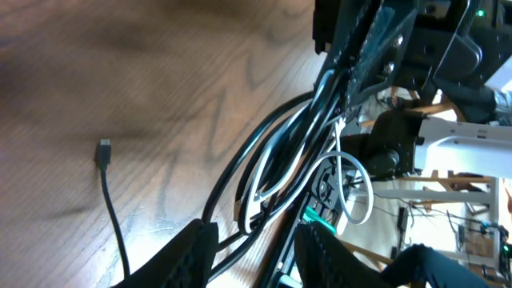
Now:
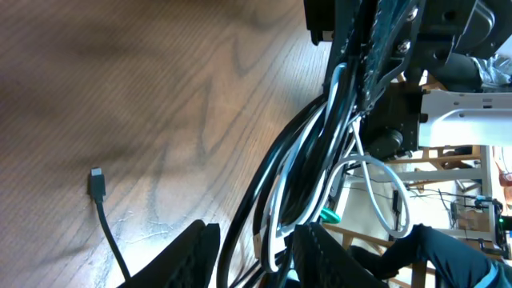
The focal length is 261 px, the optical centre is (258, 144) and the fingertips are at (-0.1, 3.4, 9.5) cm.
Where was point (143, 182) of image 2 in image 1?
[155, 180]
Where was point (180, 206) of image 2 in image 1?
[186, 205]
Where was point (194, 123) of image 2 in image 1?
[206, 130]
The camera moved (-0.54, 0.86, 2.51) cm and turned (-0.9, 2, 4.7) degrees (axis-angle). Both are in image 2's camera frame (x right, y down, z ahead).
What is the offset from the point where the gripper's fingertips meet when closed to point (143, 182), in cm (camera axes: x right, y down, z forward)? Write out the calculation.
Same point in image 1: (155, 180)
Lens distortion: small
Corrected for the turn = (155, 180) rotated by (0.9, -2, -4.7) degrees = (148, 185)
Disparity in x = 148 - 143 = 5 px, too small to triangulate
Estimated depth ≈ 27.0 cm
Right of the camera = (x - centre x) * depth / focal length = (143 - 258) * 27.0 / 261 = -11.9 cm
Down from the camera = (y - centre y) * depth / focal length = (182 - 144) * 27.0 / 261 = 3.9 cm
From the fingertips = (right, down, depth) - fingertips = (-11.9, 3.9, 27.0) - (-0.1, 3.4, 9.5) = (-11.8, 0.5, 17.5) cm
If I closed now, would that point be between the fingertips? no
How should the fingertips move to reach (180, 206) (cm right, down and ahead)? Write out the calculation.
Same point in image 1: (186, 205)
Lens distortion: small
Corrected for the turn = (186, 205) rotated by (0.9, -2, -4.7) degrees = (182, 207)
Disparity in x = 182 - 180 = 2 px, too small to triangulate
Estimated depth ≈ 29.2 cm
Right of the camera = (x - centre x) * depth / focal length = (180 - 258) * 29.2 / 261 = -8.7 cm
Down from the camera = (y - centre y) * depth / focal length = (206 - 144) * 29.2 / 261 = 6.9 cm
From the fingertips = (right, down, depth) - fingertips = (-8.7, 6.9, 29.2) - (-0.1, 3.4, 9.5) = (-8.6, 3.5, 19.7) cm
If I closed now, would that point be between the fingertips? no
